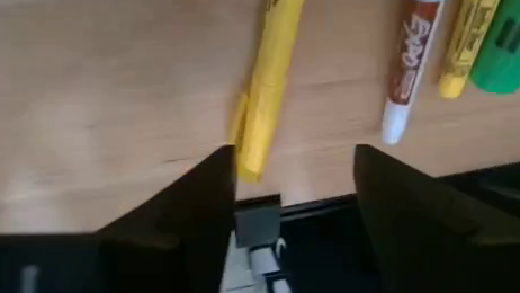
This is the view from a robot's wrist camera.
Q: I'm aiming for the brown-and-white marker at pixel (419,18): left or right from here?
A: Right, I think.
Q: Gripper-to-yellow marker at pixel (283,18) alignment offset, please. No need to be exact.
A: Shift it 0 cm to the left and 4 cm up.
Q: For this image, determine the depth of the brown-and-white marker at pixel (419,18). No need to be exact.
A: 11 cm, roughly.
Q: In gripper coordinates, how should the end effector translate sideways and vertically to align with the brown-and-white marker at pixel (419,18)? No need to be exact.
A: The alignment correction needed for the brown-and-white marker at pixel (419,18) in gripper coordinates is 4 cm to the right and 4 cm up.
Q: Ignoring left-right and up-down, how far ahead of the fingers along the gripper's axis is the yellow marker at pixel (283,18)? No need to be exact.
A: 1 cm along the approach axis.
